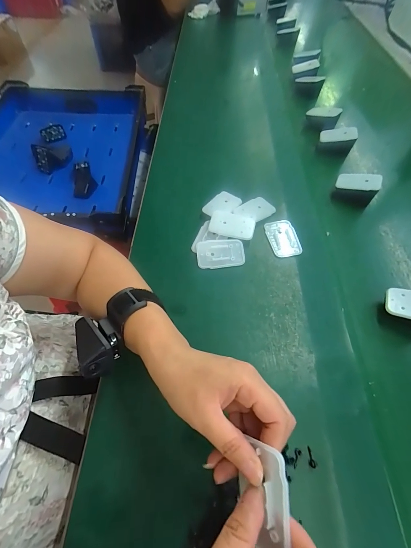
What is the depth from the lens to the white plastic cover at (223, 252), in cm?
38.2
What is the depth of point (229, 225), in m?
0.403
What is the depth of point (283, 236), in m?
0.402
